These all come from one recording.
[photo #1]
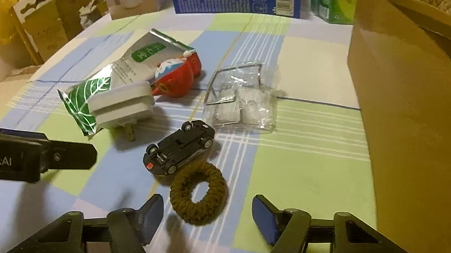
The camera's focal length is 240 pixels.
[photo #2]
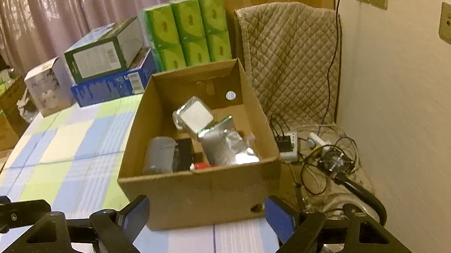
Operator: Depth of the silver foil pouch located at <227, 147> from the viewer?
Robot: 413 mm
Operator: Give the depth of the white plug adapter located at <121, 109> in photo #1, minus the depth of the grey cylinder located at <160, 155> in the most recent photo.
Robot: -200 mm
